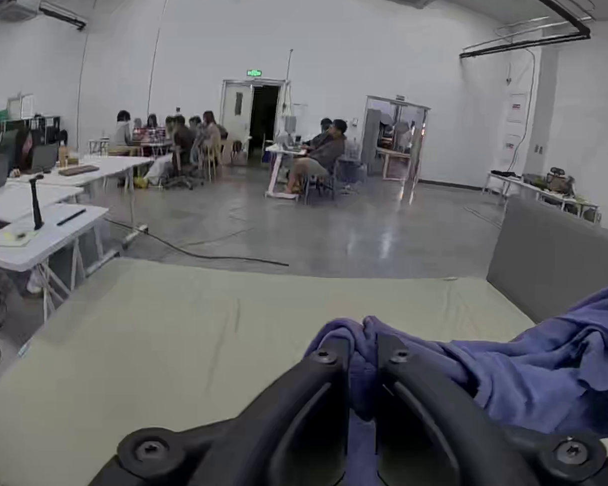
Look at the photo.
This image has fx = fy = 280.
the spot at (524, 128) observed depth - 540.3 cm.
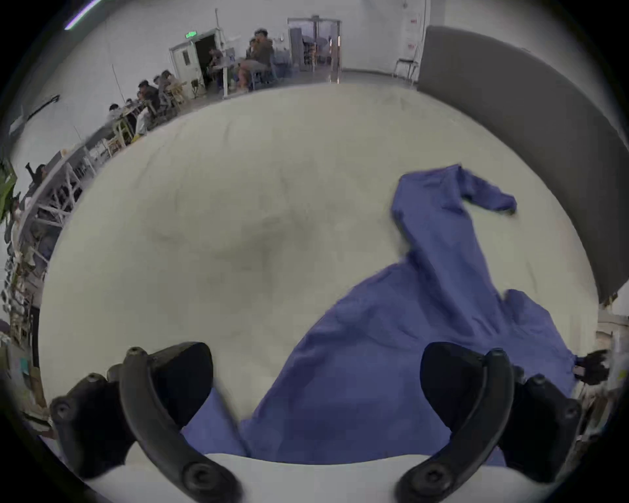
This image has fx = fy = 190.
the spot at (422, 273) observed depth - 16.1 cm.
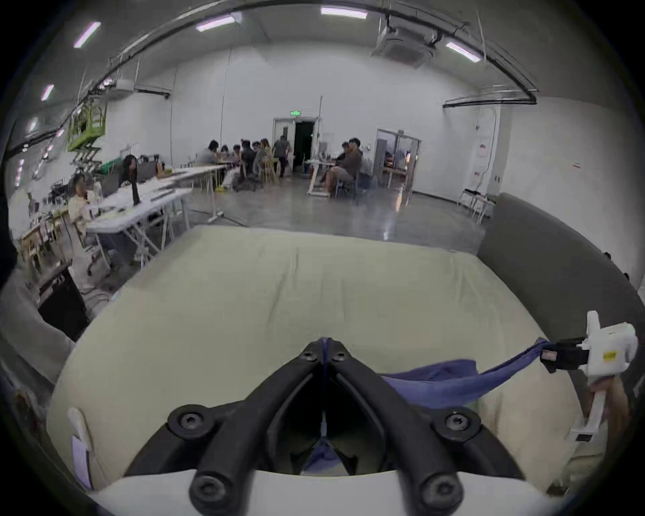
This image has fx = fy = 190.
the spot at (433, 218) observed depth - 386.0 cm.
